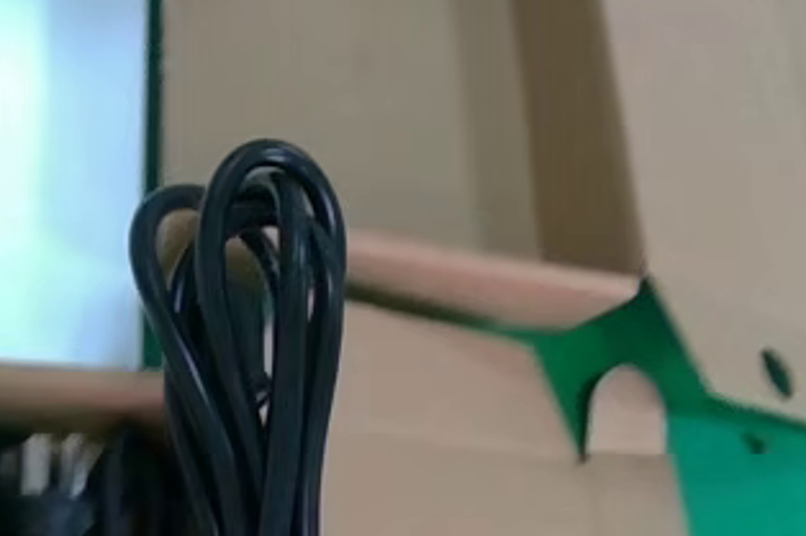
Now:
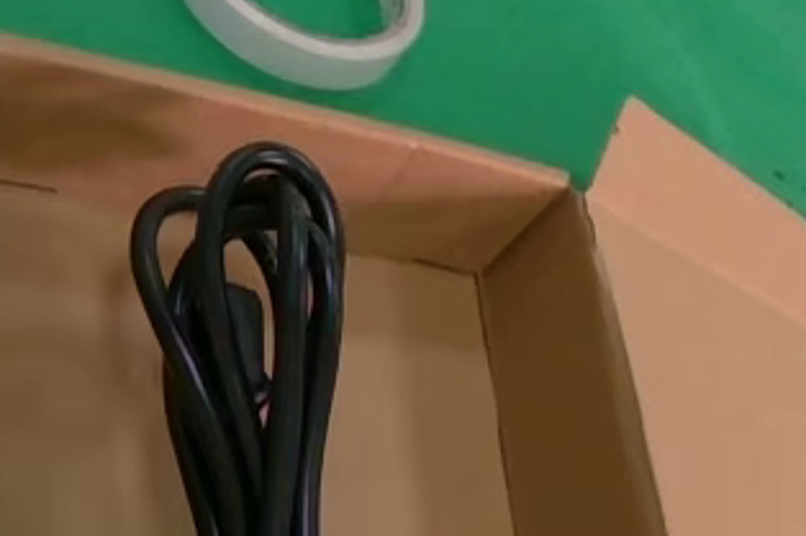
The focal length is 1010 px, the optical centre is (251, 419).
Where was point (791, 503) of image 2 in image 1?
[703, 29]
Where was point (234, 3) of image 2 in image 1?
out of view
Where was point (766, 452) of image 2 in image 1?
out of view
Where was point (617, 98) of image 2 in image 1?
out of view
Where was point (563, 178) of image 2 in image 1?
out of view
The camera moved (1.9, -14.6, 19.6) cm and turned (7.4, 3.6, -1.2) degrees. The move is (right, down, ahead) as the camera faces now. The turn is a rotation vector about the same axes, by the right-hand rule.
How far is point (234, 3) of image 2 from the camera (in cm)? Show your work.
Same point in image 1: out of view, so can't triangulate
Depth ≈ 32.8 cm
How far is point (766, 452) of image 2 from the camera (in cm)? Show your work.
Same point in image 1: out of view, so can't triangulate
Depth ≈ 31.4 cm
